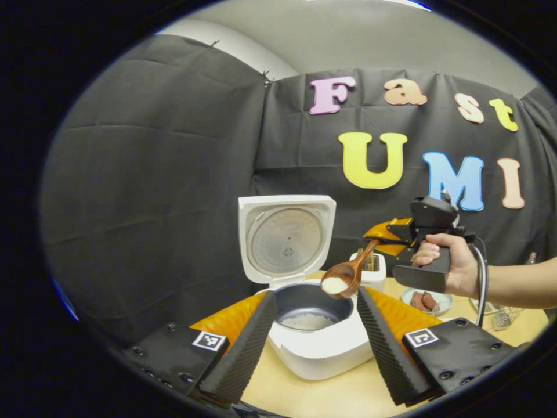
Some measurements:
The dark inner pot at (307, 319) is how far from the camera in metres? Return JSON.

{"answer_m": 0.450}

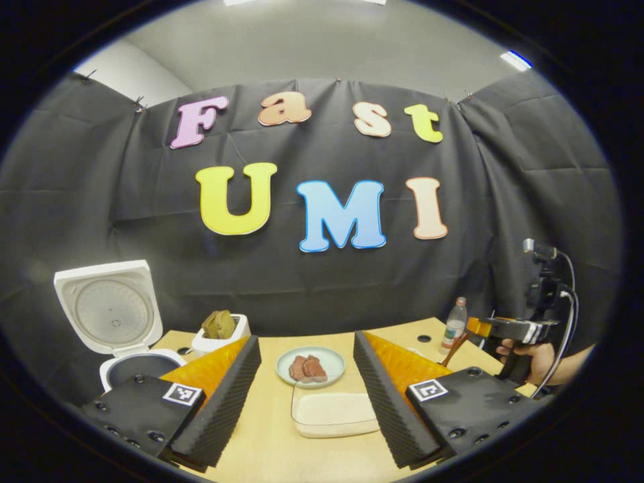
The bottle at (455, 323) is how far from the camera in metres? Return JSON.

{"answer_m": 0.554}

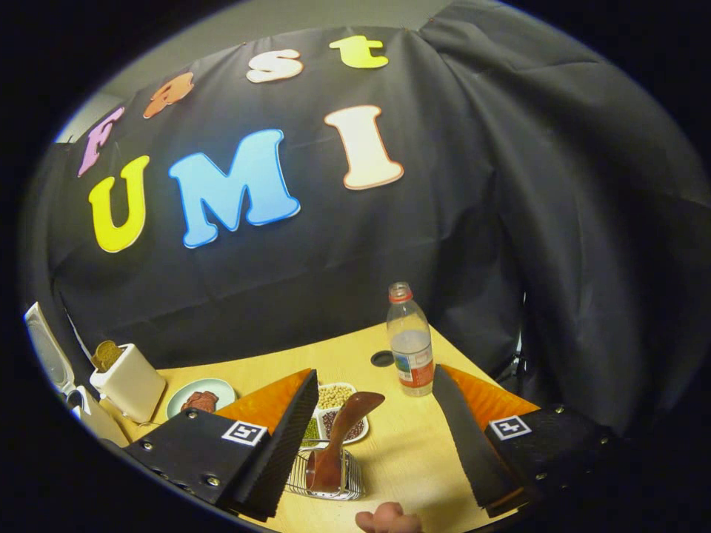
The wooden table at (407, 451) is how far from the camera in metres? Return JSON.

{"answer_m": 0.219}

